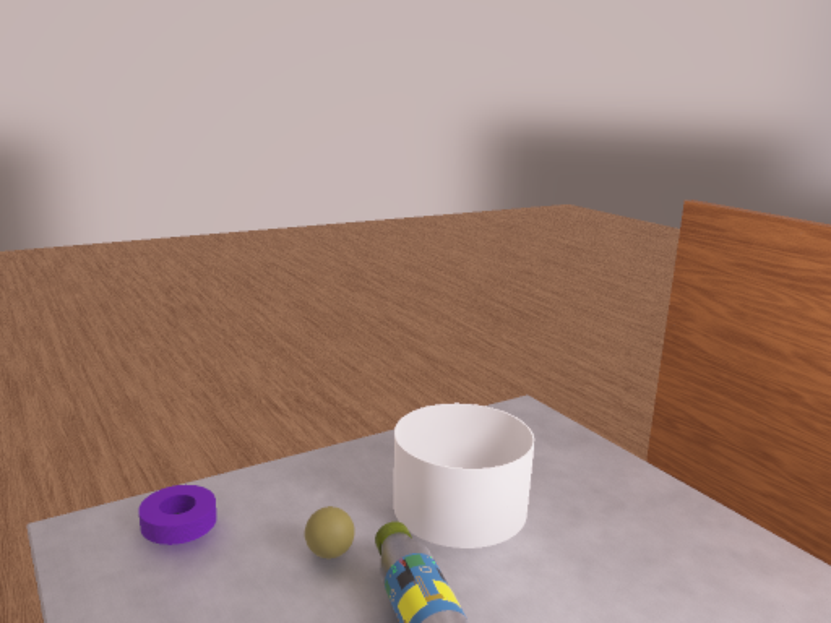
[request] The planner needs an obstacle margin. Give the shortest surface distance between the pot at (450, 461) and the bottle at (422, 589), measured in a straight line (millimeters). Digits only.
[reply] 27
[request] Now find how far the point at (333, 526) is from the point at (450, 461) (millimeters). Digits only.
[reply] 187
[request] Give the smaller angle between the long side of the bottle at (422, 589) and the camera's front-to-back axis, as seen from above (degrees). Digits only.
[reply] 19
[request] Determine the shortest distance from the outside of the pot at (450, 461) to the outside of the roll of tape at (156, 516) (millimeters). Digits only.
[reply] 165
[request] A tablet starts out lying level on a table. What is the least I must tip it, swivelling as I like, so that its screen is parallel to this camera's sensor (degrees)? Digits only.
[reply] 72
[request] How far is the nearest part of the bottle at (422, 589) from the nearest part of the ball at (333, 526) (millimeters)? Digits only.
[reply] 19
